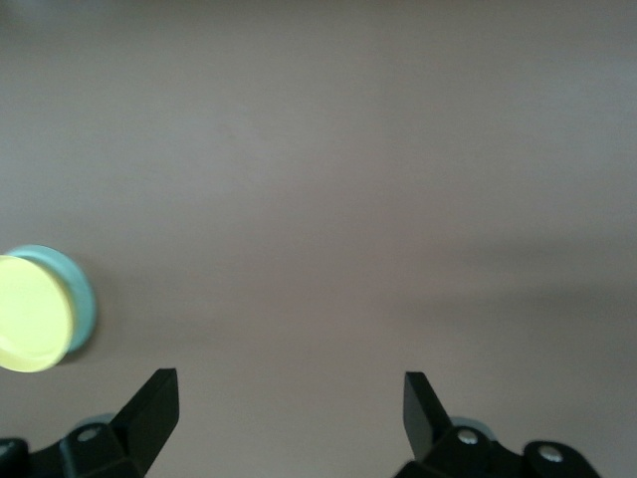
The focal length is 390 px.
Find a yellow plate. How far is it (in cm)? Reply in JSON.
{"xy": [36, 313], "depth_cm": 57.9}
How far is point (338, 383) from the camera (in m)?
0.566
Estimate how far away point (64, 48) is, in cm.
54.5
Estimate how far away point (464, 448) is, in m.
0.100
